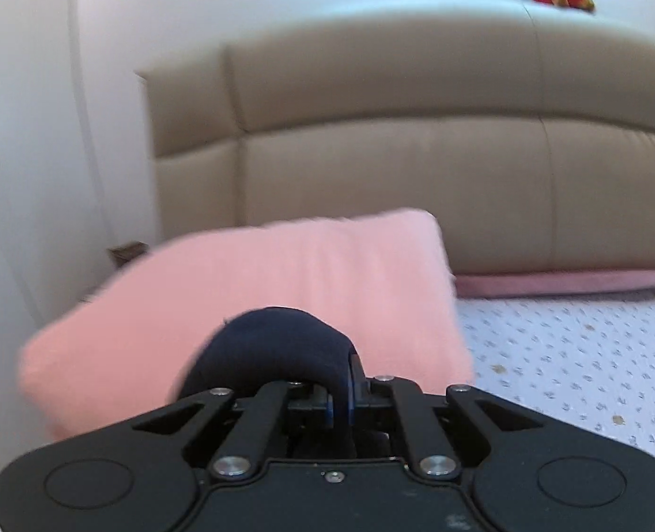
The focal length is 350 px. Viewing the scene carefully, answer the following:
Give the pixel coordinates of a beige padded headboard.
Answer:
(427,147)

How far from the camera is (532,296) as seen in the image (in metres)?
0.566

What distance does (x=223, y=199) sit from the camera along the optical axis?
0.781 metres

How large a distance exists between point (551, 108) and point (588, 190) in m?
0.177

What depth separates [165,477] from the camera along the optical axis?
4.7 cm

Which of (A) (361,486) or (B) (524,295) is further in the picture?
(B) (524,295)

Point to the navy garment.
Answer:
(276,345)

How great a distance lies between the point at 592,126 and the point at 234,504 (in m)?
0.769

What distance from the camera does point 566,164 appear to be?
0.540 m

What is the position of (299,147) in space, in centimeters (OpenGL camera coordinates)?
(-6.0, 25.1, -71.4)

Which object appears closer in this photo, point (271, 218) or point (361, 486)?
point (361, 486)

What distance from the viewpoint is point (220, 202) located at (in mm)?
783

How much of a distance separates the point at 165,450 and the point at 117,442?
0.011m

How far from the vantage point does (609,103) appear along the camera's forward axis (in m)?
0.473

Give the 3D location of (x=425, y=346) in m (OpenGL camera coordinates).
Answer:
(0.082, -0.067, -0.278)

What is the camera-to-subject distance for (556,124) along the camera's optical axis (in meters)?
0.527

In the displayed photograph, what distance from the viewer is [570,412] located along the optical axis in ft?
1.089

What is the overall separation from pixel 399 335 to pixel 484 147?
1.546ft
